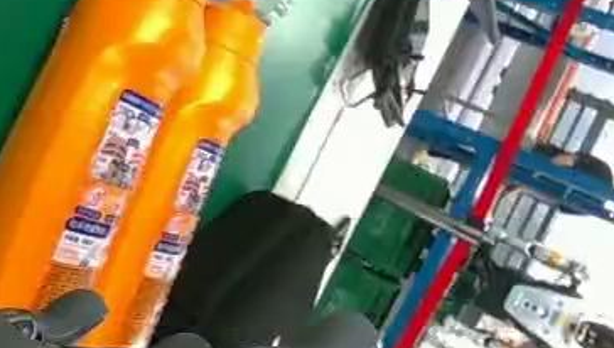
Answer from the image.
Looking through the camera, the point at [26, 223] is about 34.3 centimetres away.
Of the two, the point at [162, 156] and the point at [142, 66], the one nearest the camera is the point at [142, 66].
Looking through the camera, the point at [216, 244] is about 65.9 centimetres away.
From the viewpoint of this photo, the point at [407, 235] is 267.1 centimetres away.
Of the two, the point at [238, 70] and the point at [260, 261], the farther is the point at [260, 261].
The distance of the point at [142, 66] from the point at [216, 244] is about 32.0 centimetres.
